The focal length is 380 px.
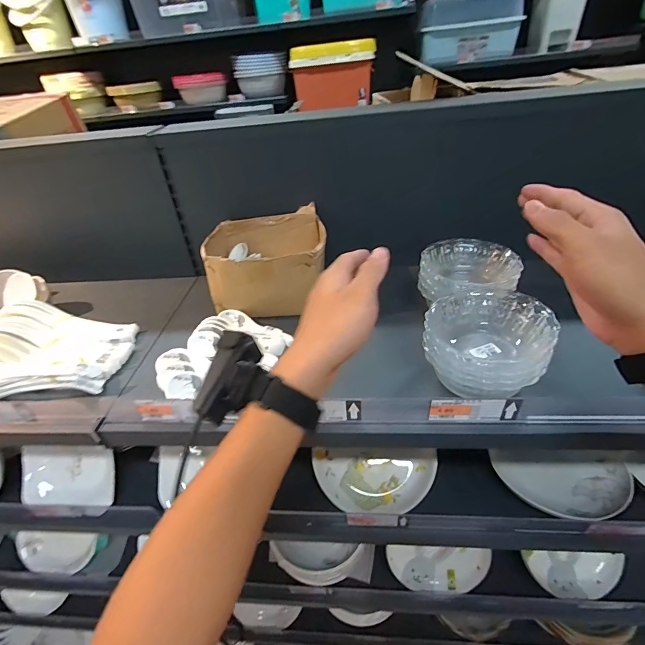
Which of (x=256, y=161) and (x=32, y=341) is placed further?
(x=256, y=161)

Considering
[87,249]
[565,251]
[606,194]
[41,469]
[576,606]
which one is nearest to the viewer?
[565,251]

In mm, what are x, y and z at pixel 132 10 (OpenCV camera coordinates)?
(-1045, -1703, 2119)

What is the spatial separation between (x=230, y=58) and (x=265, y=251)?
2.21 m

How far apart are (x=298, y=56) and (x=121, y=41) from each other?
102.5 cm

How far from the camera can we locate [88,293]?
76.3 centimetres

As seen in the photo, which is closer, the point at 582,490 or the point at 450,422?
the point at 450,422

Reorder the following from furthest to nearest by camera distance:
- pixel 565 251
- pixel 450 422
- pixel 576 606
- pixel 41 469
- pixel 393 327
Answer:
1. pixel 576 606
2. pixel 41 469
3. pixel 393 327
4. pixel 450 422
5. pixel 565 251

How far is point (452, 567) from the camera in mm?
760

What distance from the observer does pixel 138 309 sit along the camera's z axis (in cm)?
69.5

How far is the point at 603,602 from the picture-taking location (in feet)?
2.30

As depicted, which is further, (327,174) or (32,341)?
(327,174)

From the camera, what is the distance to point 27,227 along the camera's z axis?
94.0 cm

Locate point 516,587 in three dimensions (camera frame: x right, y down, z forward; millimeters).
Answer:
(375, 515, 726)

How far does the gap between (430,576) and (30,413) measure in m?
0.77

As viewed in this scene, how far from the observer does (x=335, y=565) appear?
0.74 metres

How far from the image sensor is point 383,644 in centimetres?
96.9

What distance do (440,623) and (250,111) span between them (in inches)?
48.29

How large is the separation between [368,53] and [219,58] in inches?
34.93

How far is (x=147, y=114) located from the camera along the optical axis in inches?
92.38

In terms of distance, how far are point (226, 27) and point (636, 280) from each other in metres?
2.64

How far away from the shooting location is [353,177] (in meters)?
0.79

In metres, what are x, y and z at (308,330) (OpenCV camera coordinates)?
(-0.012, 0.007, 0.308)
